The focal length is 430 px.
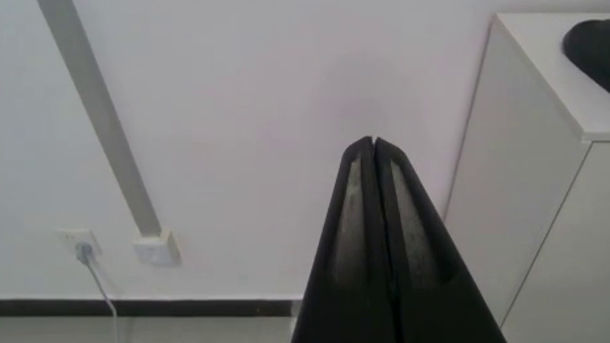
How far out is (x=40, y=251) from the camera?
3.178 ft

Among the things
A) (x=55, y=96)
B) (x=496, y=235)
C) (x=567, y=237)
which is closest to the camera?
(x=567, y=237)

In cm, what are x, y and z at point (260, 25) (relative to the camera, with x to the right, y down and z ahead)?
(-6.6, -21.3, 62.9)

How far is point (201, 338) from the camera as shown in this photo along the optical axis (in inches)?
42.39

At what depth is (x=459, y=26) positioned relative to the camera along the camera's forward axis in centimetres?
61.8

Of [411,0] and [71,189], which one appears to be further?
[71,189]

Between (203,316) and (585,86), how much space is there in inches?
38.92

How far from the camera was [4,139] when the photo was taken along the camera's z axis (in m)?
0.77

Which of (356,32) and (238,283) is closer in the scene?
(356,32)

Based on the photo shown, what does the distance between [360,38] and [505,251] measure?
14.61 inches

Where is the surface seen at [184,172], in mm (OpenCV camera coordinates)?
(-225, 2, 813)

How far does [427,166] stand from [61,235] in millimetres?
765

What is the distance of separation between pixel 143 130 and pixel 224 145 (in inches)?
5.45

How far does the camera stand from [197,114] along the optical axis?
2.391 ft

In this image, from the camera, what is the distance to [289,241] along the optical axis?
36.75 inches

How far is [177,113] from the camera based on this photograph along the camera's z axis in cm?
72.8

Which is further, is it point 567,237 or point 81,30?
point 81,30

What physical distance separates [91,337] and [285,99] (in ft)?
2.69

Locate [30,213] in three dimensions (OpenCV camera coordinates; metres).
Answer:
(-0.551, 0.084, 0.891)

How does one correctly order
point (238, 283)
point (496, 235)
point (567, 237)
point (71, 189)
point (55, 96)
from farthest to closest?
point (238, 283) > point (71, 189) > point (55, 96) > point (496, 235) > point (567, 237)

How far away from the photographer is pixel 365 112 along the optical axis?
0.72m

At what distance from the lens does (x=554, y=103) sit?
0.43 m

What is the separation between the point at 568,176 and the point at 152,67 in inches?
23.28
